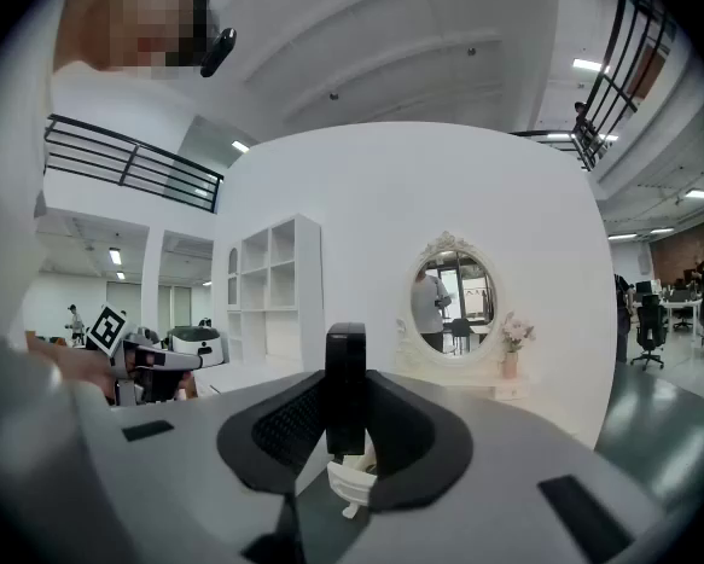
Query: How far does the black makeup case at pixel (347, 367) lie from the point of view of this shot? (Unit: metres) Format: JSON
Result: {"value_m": 0.092}
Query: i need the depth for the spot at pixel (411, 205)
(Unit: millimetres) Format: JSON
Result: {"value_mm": 1056}
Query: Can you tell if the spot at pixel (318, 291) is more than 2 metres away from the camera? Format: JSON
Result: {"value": false}
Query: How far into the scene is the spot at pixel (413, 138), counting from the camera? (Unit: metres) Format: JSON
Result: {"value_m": 1.081}
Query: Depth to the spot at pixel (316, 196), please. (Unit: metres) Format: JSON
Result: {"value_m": 1.424}
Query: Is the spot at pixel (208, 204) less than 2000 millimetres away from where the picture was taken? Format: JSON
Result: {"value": false}
